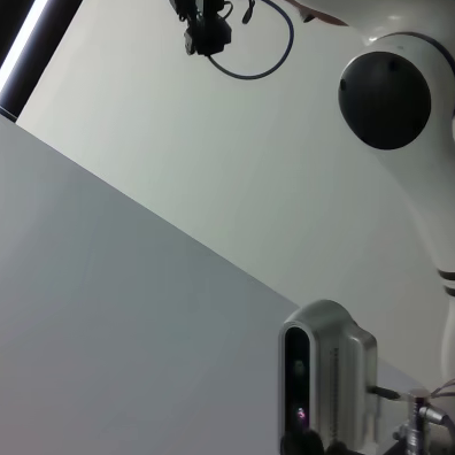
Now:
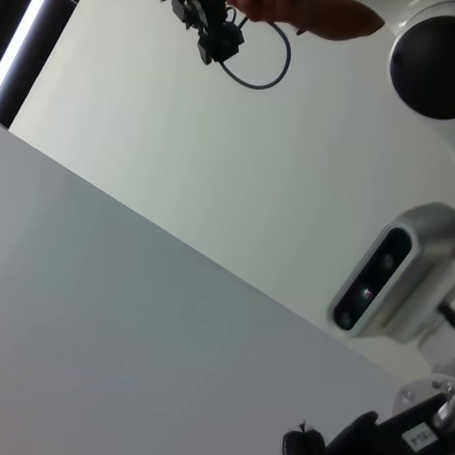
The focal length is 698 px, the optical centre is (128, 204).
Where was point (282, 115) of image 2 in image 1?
[290, 105]
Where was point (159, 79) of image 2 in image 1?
[167, 69]
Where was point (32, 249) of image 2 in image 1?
[39, 243]
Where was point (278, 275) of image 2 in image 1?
[286, 264]
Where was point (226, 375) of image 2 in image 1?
[230, 366]
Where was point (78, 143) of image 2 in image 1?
[87, 132]
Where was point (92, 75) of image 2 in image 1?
[101, 64]
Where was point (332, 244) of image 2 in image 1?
[340, 233]
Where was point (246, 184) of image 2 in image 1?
[254, 174]
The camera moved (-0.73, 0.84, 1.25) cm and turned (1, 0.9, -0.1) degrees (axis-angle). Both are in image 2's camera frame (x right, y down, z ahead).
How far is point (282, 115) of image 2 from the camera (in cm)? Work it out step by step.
In image 1: (290, 105)
Lens distortion: small
With the camera's turn undone = (290, 105) rotated by (-1, -0.9, 0.1) degrees = (278, 118)
Parallax in x = 278 - 282 = -4 px, too small to triangulate
Depth ≈ 225.9 cm
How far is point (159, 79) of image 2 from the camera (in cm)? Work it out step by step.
In image 1: (167, 69)
Lens distortion: small
With the camera's turn undone = (167, 69) rotated by (-1, -0.9, 0.1) degrees = (156, 82)
Parallax in x = 156 - 159 = -3 px, too small to triangulate
Depth ≈ 262.2 cm
